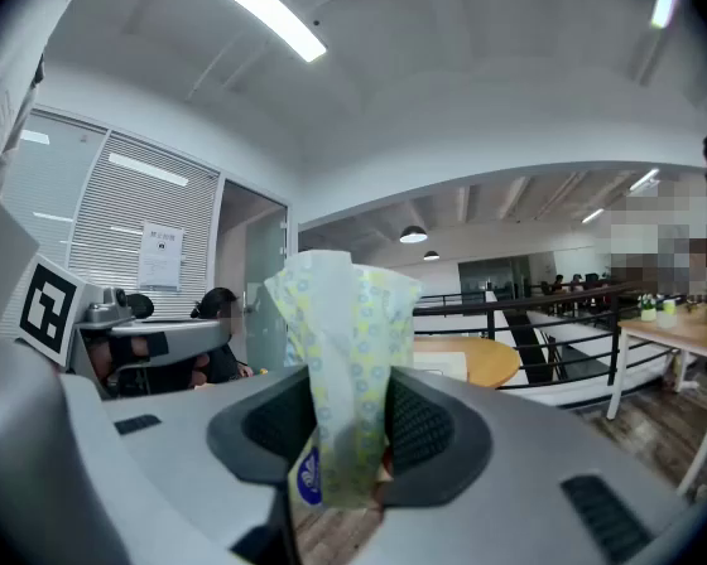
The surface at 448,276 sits 614.8 centimetres from the camera.
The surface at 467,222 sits 577.1 centimetres from the camera.
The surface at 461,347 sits 108.6 centimetres from the camera.
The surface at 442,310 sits 154.9 centimetres from the camera.
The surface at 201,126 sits 118.5 centimetres from the camera.
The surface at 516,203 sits 416.7 centimetres from the camera.
